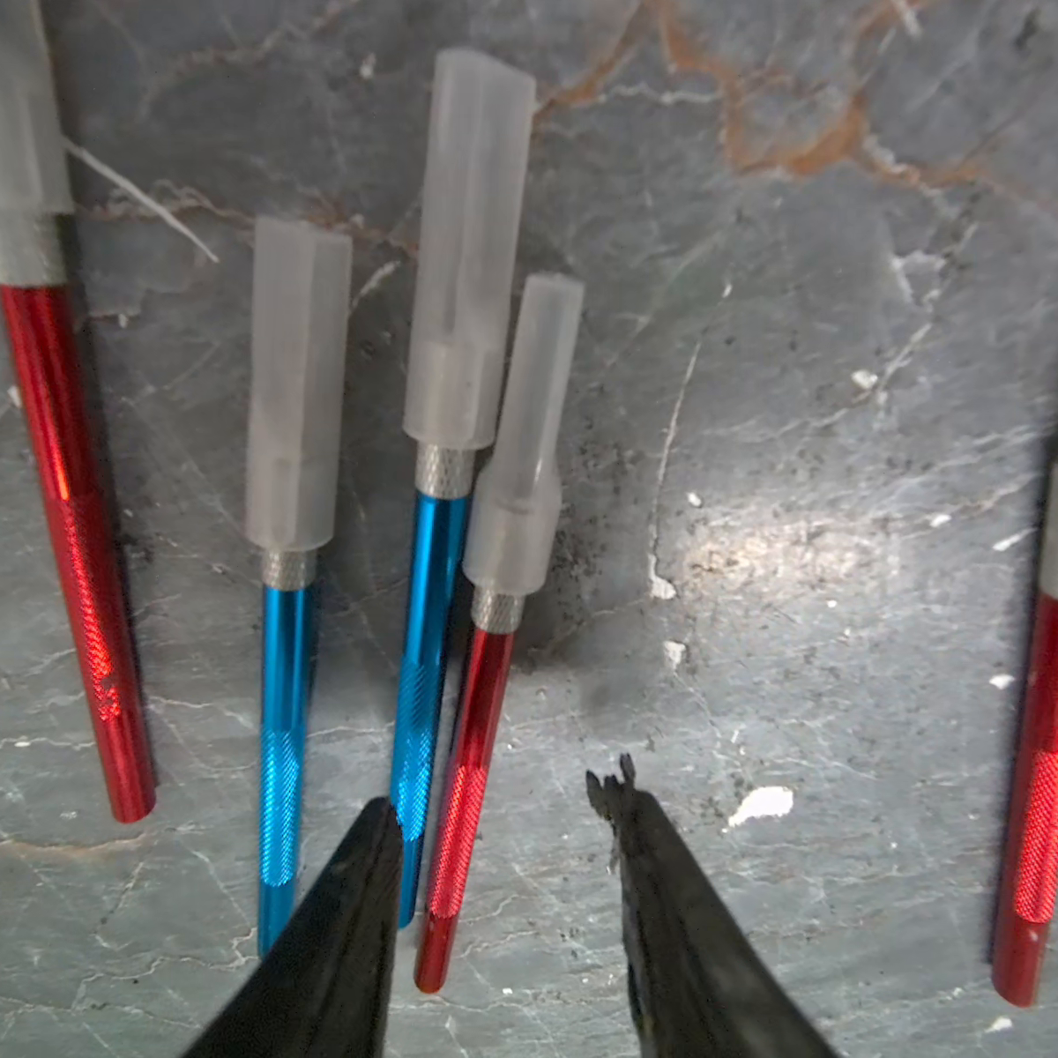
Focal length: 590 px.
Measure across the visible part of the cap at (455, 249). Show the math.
Real size: about 1.2 cm
Opposite edges: (420, 245), (514, 256)
Size in the image = sqrt((514 - 420)^2 + (256 - 245)^2) = 95 px
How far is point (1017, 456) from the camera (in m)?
0.08
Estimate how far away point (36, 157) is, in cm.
7.0
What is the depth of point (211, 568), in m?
0.10
